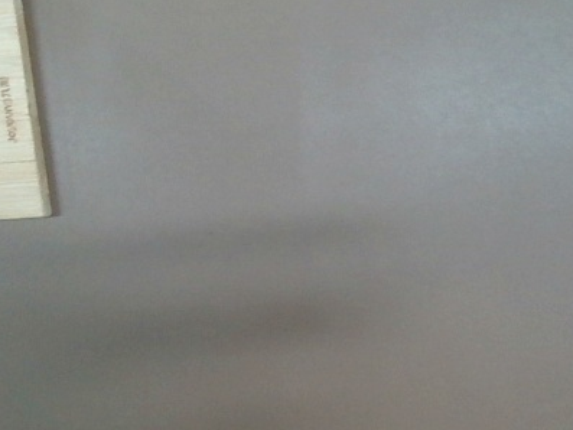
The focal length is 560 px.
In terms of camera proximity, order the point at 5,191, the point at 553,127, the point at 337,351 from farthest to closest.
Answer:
the point at 5,191 → the point at 337,351 → the point at 553,127

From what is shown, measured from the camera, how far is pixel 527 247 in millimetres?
576

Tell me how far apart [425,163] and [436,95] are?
0.07m

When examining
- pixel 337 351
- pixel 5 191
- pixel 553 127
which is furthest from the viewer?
pixel 5 191

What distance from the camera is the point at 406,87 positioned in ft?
1.92

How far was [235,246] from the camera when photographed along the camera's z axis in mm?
641

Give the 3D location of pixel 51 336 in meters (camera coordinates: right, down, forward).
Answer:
(-0.281, 0.148, 0.697)

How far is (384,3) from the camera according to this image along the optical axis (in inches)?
22.88

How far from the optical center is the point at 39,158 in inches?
26.17

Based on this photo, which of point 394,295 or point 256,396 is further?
point 256,396

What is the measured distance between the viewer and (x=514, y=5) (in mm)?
555

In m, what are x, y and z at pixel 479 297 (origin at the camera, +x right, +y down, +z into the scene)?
(0.213, 0.091, 0.591)

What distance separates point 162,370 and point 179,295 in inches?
3.78

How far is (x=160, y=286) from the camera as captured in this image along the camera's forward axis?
0.66 m

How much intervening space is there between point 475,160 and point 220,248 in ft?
0.98

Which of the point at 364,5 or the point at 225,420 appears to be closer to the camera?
the point at 364,5

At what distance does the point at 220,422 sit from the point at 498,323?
0.35 meters

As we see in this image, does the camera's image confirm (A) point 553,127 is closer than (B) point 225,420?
Yes

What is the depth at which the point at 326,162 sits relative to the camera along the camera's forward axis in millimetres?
610

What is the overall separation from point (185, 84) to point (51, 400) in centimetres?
41.8

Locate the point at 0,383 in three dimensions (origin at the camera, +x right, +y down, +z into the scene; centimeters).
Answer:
(-35.1, 20.9, 71.8)

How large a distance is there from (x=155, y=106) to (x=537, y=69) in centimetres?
41.1

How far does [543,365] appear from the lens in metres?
0.58
